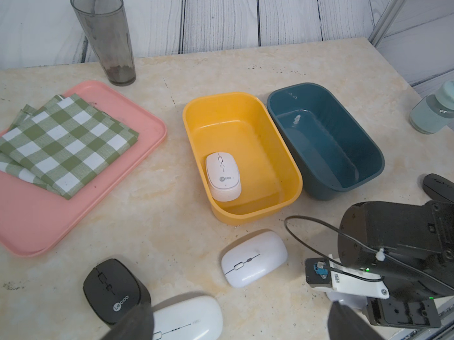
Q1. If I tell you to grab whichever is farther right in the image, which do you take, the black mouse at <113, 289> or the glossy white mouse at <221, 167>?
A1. the glossy white mouse

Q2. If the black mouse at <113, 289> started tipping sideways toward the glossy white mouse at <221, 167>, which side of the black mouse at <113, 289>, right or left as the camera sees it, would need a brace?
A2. right

